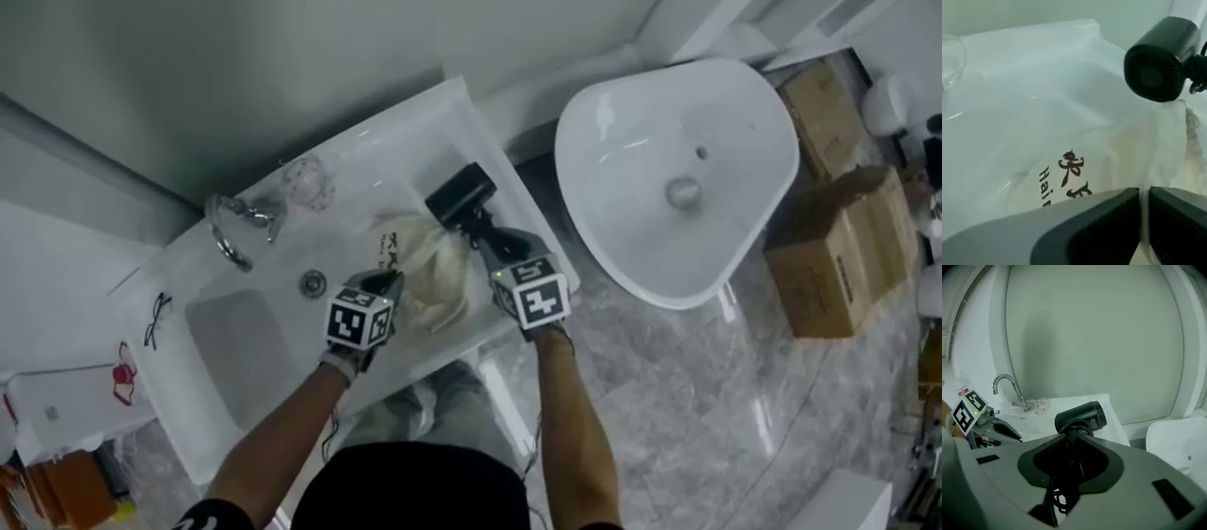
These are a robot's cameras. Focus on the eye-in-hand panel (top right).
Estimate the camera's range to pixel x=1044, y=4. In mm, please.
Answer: 443mm
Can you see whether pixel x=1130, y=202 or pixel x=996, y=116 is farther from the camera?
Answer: Pixel x=996, y=116
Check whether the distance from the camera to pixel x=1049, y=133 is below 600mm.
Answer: Yes
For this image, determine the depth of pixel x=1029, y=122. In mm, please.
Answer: 288mm
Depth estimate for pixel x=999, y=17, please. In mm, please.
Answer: 402mm
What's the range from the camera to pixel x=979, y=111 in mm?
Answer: 247mm
